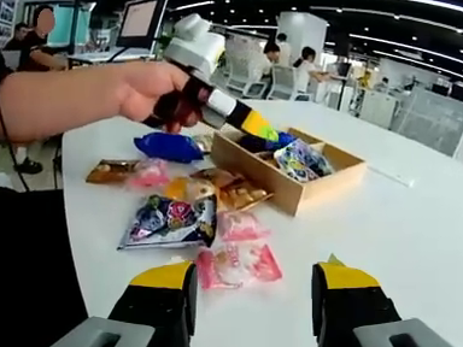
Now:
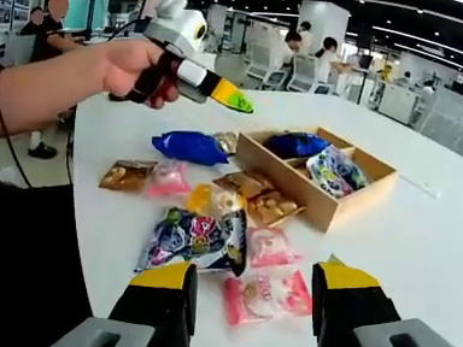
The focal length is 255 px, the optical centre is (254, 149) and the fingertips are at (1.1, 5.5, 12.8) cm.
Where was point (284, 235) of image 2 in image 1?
[254, 217]
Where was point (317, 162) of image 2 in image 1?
[284, 153]
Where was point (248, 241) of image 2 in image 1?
[219, 220]
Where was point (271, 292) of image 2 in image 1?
[239, 259]
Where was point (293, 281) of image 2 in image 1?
[261, 252]
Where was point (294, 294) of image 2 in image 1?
[262, 262]
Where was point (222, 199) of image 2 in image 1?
[197, 188]
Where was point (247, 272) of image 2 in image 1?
[217, 244]
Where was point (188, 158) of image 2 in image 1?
[167, 157]
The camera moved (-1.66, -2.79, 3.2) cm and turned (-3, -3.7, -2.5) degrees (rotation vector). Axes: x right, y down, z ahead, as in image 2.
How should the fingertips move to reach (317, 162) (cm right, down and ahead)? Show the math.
Match in image 1: (284, 153)
Lens distortion: small
Corrected for the turn = (284, 153) rotated by (3, 3.7, 2.5) degrees = (301, 141)
Disparity in y = 141 - 162 = -21 px
Pixels from centre = 141 - 149 = -8 px
Depth = (focal length · move down - pixels from centre · move ahead) / disparity = (255 · (-2.79) - (-8) · 3.2) / (-21) = (-711.45 - (-25.6)) / (-21) = -685.85 / (-21) = 32.7 cm
Right of the camera ≈ 8.3 cm
Down from the camera ≈ 1.7 cm
Offset = (right, down, depth) - fingertips = (8.3, 1.7, 32.7) - (1.1, 5.5, 12.8) = (7.2, -3.8, 19.9) cm
Between the fingers? no
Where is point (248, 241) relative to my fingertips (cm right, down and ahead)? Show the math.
Match in image 1: (219, 220)
Lens distortion: small
Corrected for the turn = (219, 220) rotated by (3, 3.7, 2.5) degrees = (233, 204)
Disparity in y = 204 - 241 = -37 px
Pixels from centre = 204 - 149 = 55 px
Depth = (focal length · move down - pixels from centre · move ahead) / disparity = (255 · (-2.79) - 55 · 3.2) / (-37) = (-711.45 - 176) / (-37) = -887.45 / (-37) = 24.0 cm
Right of the camera ≈ -0.6 cm
Down from the camera ≈ 9.1 cm
Offset = (right, down, depth) - fingertips = (-0.6, 9.1, 24.0) - (1.1, 5.5, 12.8) = (-1.7, 3.6, 11.2) cm
Between the fingers? no
